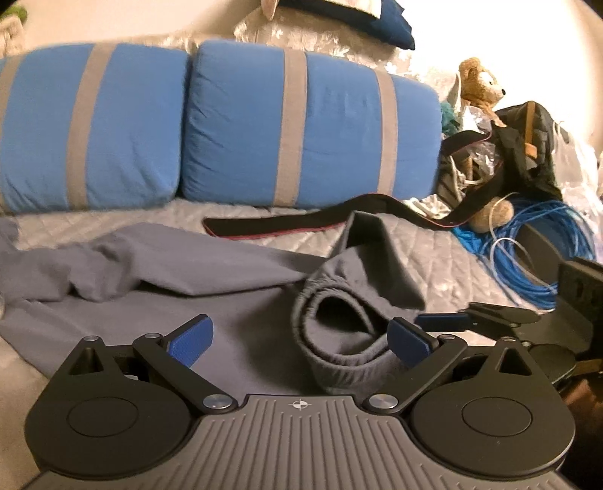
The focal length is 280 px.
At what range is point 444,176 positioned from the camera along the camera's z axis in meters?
0.624

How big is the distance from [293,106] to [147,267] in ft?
1.227

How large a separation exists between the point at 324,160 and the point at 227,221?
0.720 feet

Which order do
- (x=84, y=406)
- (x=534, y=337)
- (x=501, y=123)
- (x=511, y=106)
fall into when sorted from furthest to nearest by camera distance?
(x=511, y=106)
(x=501, y=123)
(x=534, y=337)
(x=84, y=406)

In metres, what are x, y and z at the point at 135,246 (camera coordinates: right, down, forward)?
(-0.198, -0.008, 0.295)

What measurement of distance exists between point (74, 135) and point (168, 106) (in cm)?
18.0

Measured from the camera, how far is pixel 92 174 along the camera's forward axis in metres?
0.369

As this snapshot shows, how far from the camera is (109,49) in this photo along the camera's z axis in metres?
0.315

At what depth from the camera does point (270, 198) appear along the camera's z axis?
0.516 m

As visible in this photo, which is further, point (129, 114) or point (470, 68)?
point (470, 68)

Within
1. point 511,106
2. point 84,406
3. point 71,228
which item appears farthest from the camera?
point 511,106

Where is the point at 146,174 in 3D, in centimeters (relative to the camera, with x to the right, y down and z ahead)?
(-26.0, -13.3, 41.1)

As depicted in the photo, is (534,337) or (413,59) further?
(413,59)

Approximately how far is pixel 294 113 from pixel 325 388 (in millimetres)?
449

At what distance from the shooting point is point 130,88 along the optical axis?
1.176 ft

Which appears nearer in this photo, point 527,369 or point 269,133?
point 527,369

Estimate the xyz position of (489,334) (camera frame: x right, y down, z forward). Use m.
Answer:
(0.172, 0.074, 0.205)

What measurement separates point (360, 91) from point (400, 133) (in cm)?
13.0

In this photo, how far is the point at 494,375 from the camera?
6.3 cm

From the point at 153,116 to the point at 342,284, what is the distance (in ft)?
1.375

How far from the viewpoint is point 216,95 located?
0.419 metres

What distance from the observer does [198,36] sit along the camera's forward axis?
0.464 metres

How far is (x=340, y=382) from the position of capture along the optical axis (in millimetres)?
207
